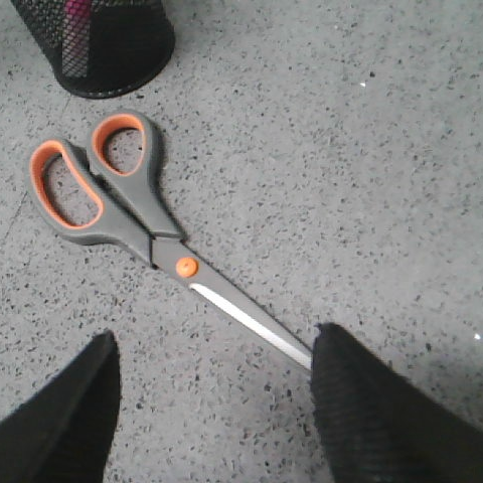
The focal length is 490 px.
The remaining forward travel before the fingers are even with the scissors at (x=133, y=220) is 13.9 centimeters.
In this image, the scissors at (x=133, y=220) sits on the gripper's left.
